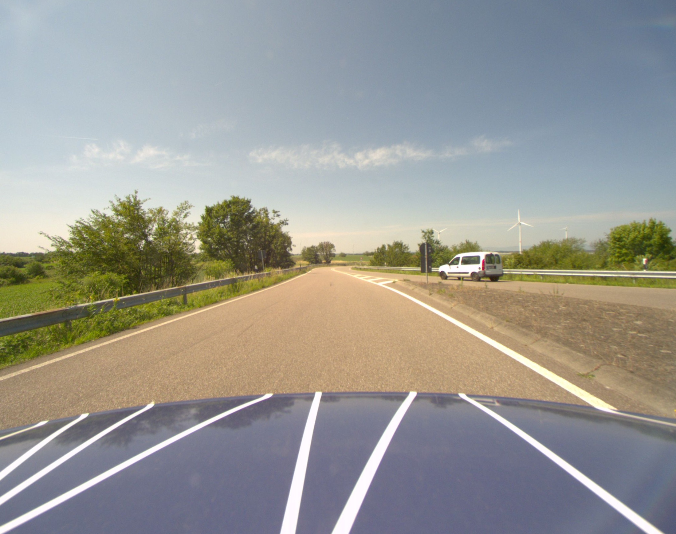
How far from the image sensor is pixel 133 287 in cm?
1337

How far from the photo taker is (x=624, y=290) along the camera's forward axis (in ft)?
41.1

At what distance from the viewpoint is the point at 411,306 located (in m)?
8.66

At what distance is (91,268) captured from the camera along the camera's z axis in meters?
13.9

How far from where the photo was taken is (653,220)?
5621 cm

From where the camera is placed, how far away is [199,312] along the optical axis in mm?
9059

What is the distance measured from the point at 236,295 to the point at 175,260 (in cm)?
764

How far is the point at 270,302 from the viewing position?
34.5 feet

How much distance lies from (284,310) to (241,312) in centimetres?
144

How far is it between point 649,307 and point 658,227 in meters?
68.4

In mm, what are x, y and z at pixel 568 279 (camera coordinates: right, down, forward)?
(13214, 656, 17230)

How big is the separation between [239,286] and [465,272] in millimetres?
13317

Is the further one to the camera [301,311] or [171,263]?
[171,263]

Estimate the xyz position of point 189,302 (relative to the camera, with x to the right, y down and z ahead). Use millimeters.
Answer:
(-5735, 1358, 10436)

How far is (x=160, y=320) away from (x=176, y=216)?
1200 cm

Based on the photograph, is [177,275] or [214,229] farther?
[214,229]

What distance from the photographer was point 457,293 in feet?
32.5

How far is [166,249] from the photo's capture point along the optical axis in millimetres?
14808

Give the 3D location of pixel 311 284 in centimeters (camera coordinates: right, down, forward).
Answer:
(-170, 109, 1700)

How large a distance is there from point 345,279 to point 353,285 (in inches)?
234

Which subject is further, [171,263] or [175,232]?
[175,232]

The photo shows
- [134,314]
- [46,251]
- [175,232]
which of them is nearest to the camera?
[134,314]

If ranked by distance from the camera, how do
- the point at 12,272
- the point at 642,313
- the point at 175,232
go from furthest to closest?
1. the point at 12,272
2. the point at 175,232
3. the point at 642,313
